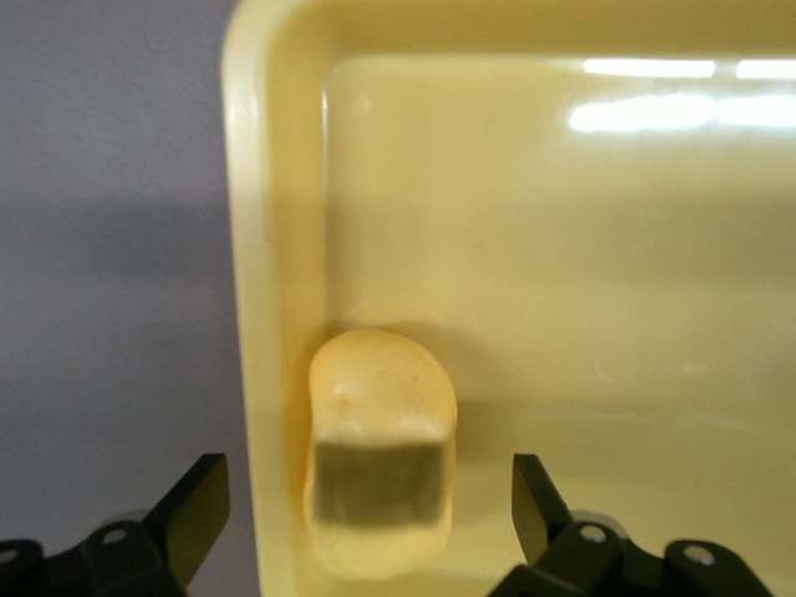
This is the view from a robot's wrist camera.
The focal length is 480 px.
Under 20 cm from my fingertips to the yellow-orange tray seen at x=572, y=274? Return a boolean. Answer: True
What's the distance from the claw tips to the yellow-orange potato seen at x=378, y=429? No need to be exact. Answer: 2 cm.
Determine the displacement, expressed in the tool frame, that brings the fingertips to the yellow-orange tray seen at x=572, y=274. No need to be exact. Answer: 8 cm right, 7 cm up, 2 cm forward.
